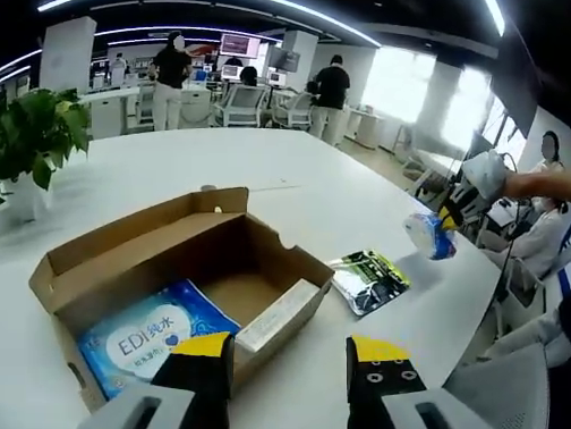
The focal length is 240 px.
Q1. Tell me the distance from the viewpoint to the open cardboard shoe box located at (180, 272). Round it.
A1. 0.28 m.

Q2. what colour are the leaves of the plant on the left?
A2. green

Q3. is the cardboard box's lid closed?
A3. no, it's open

Q4. Taking depth into account, what's the distance between the open cardboard shoe box located at (180, 272) and the packet located at (368, 280)? Round it.
A4. 0.30 m.

Q5. Estimate the true distance between pixel (275, 124) and the tissue pack located at (425, 236). Round it.
A5. 3.19 m.

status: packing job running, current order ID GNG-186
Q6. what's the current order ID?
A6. The current order ID is GNG-186.

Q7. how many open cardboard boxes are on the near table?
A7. one

Q8. The tissue pack located at (425, 236) and the blue pack marked EDI located at (144, 337): which is further from the camera?
A8. The tissue pack.

